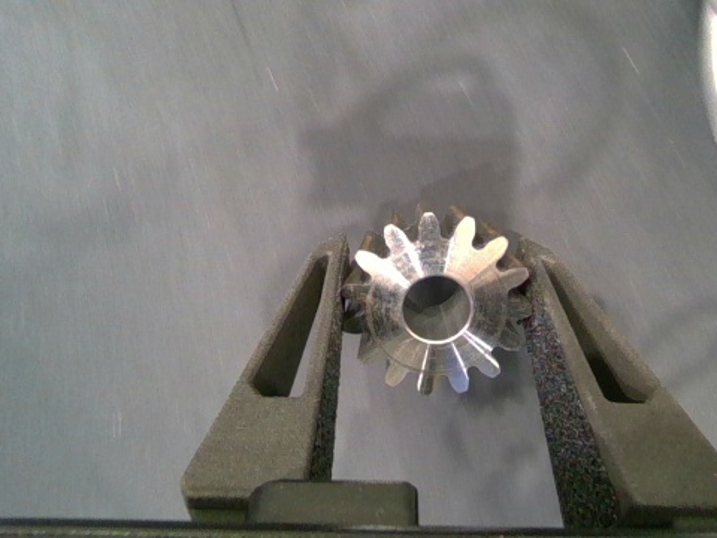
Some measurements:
Measured from the camera, pixel (9, 365) sits behind the smaller gear near (436, 314) by 58 mm.
Pixel (254, 162) has a depth from the camera of 146 mm.
Measured in 3D, the distance from pixel (342, 44) to the smaller gear near (436, 314) is 81 mm.
Looking at pixel (469, 347) and pixel (342, 44), what sits nearer the lens is pixel (469, 347).
